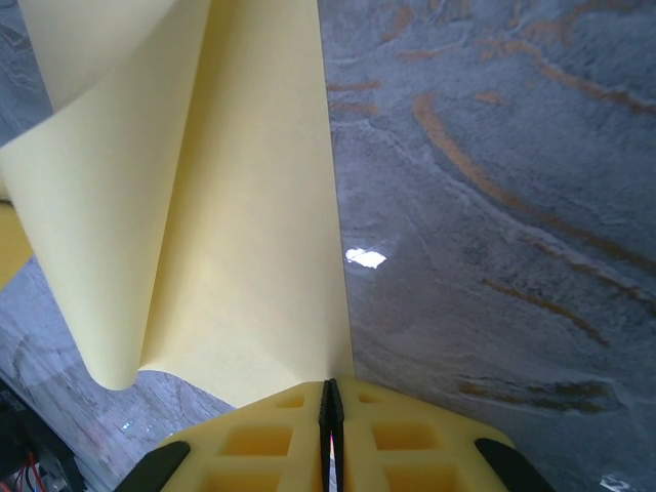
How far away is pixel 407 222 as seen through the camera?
67mm

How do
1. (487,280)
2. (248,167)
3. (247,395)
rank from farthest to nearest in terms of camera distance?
(247,395) → (248,167) → (487,280)

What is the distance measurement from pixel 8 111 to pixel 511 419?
18.4 centimetres

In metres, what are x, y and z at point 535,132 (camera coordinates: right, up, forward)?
(0.026, 0.015, 0.051)

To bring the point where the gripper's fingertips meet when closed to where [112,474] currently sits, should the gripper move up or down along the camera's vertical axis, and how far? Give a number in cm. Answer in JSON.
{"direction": "down", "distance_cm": 11.6}

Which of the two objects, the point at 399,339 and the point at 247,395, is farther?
the point at 247,395

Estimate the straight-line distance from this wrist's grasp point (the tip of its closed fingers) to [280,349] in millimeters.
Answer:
18

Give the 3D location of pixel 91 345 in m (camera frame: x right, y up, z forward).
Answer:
(-0.072, -0.030, 0.121)

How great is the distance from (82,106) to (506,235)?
0.273 feet

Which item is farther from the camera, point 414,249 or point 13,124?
point 13,124

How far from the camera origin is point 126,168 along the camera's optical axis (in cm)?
8.7

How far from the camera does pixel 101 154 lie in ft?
0.28

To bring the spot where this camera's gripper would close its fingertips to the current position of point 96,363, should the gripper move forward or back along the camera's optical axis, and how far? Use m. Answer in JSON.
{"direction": "forward", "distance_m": 0.033}

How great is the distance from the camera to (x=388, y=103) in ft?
0.20

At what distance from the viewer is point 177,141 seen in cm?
8.9

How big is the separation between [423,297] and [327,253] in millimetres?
21

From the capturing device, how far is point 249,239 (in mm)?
90

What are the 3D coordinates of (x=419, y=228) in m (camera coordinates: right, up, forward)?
(0.015, 0.003, 0.066)

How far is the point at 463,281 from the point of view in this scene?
65 mm

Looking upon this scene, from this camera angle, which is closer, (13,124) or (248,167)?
(248,167)

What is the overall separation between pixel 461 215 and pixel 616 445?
0.04 metres

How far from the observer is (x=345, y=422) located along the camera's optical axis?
0.07 m

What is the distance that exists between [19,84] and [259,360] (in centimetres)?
12.1

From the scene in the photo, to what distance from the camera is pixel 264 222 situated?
8.6cm

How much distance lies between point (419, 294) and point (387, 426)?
2.4cm

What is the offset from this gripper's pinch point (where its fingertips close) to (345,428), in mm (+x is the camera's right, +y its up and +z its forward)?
(2, 5, -26)

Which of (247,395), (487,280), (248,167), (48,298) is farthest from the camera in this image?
(48,298)
